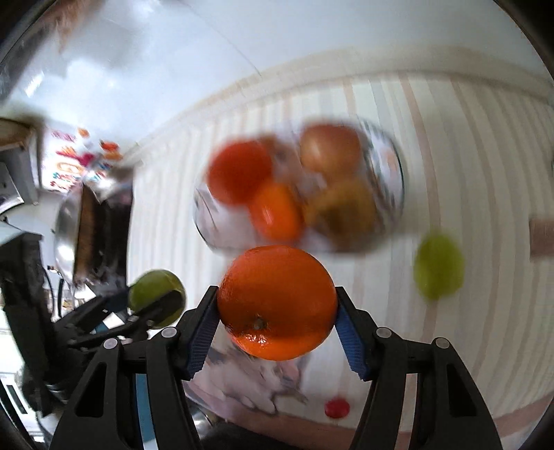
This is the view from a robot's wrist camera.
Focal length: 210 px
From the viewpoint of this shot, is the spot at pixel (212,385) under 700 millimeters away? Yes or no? Yes.
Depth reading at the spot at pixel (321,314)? 93 millimeters.
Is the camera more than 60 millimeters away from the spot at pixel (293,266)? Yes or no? Yes.
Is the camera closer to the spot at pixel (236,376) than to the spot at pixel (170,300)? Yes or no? No.
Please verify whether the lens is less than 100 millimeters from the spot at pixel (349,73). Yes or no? No.
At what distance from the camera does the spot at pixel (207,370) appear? 304 millimeters.
